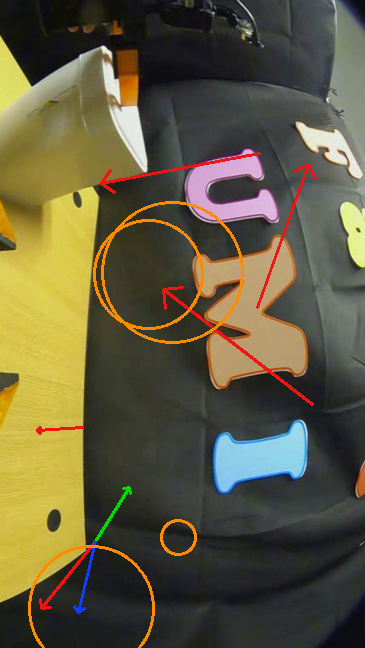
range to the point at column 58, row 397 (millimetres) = 566
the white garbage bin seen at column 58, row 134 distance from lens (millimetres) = 299
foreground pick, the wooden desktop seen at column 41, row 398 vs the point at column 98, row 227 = wooden desktop seen at column 41, row 398
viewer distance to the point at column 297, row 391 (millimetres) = 683
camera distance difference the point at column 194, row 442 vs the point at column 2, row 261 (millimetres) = 293
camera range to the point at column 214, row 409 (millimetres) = 699
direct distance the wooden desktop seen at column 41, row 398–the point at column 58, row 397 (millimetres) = 75
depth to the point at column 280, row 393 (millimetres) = 687
